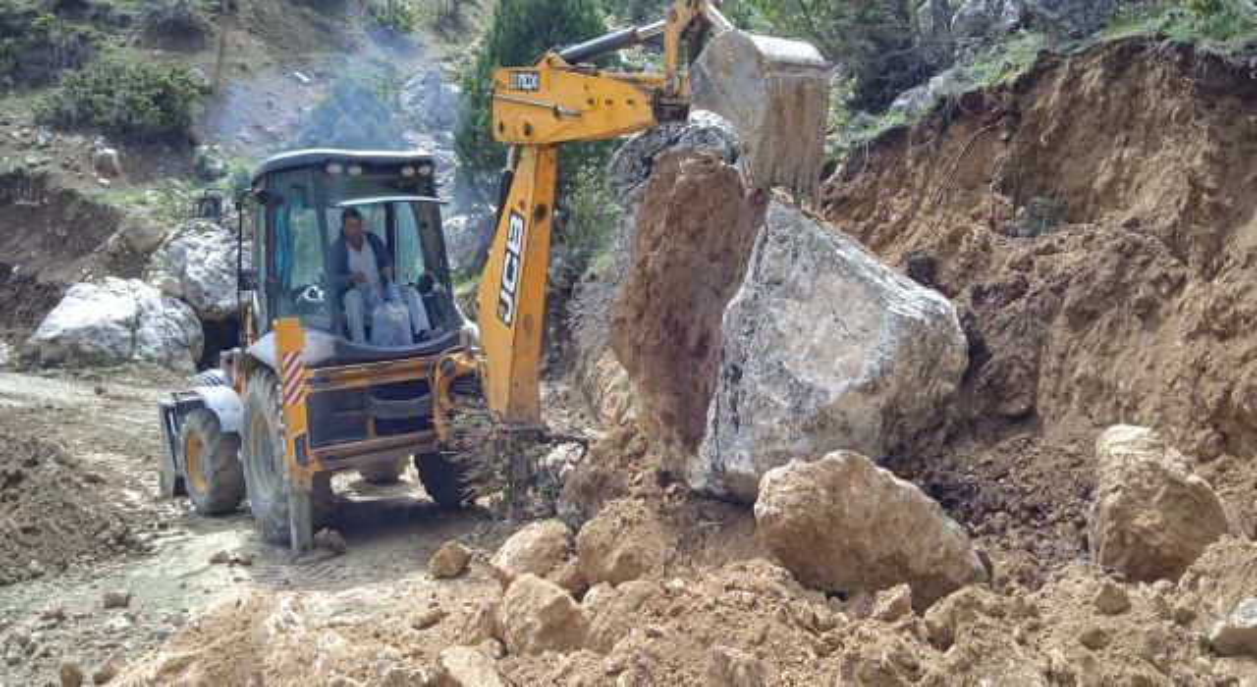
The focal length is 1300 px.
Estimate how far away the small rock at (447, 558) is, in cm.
729.7
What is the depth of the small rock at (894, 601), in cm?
460.2
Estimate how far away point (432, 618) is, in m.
6.04
